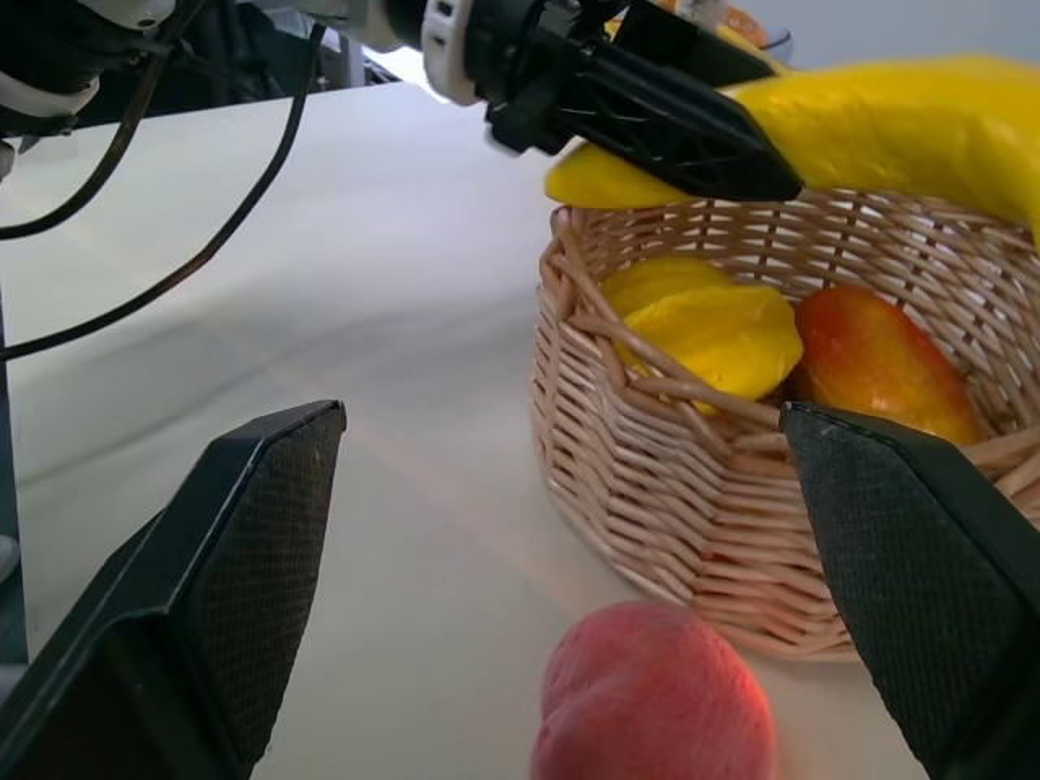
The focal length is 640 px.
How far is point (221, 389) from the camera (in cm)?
30.9
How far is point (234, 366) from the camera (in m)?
0.321
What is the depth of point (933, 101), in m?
0.146
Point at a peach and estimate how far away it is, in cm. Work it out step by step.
Pixel: (650, 699)
Edge pixels: (543, 690), (762, 690)
Size in pixels = 762 − 543 = 219 px
True size ≈ 5.8 cm
Distance from the camera = focal length × true size ÷ size in pixels = 640 × 5.8 ÷ 219 = 16.9 cm
